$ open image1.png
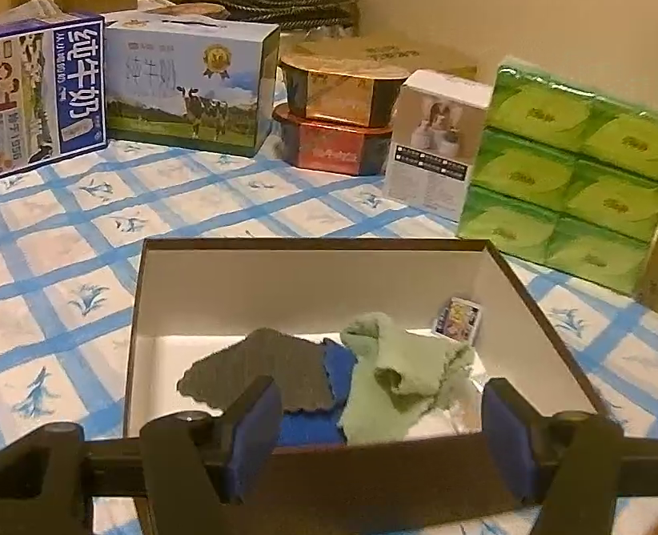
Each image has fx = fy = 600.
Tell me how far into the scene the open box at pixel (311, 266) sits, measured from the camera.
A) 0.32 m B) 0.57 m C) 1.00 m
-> B
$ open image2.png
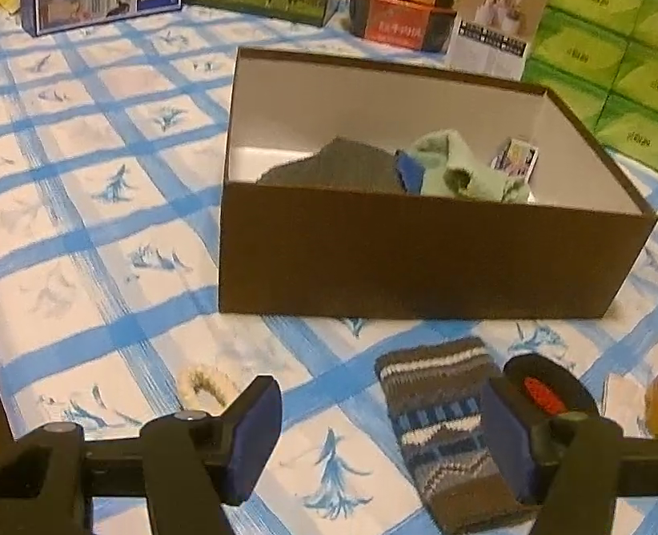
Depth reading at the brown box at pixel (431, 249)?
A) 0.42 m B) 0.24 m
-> A
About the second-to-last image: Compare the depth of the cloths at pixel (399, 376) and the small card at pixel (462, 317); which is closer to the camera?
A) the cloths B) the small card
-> A
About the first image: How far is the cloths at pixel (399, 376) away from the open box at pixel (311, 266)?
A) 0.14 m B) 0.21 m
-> A
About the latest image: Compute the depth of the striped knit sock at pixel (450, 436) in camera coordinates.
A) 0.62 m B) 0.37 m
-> B
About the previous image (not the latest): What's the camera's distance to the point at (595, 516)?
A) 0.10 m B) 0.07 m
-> B
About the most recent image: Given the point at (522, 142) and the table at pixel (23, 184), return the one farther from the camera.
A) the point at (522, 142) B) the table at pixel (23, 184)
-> A
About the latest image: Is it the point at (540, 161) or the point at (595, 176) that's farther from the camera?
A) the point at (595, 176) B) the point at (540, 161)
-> B
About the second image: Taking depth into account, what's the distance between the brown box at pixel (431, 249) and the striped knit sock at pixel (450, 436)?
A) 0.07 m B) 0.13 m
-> B
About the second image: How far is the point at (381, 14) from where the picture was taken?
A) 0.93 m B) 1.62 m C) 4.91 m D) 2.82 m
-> A
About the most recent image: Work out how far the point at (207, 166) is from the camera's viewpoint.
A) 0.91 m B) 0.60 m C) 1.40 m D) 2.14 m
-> B
